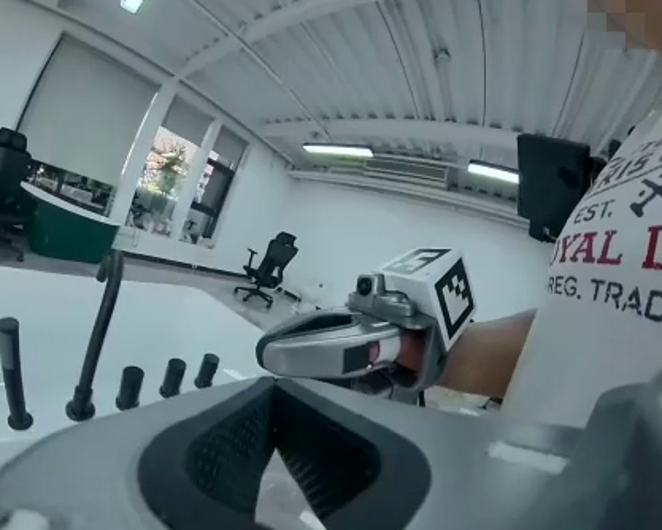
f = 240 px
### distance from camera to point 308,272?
4.74 m

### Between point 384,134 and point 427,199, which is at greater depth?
Point 427,199

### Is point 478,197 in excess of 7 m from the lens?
No

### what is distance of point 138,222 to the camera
2.83 m

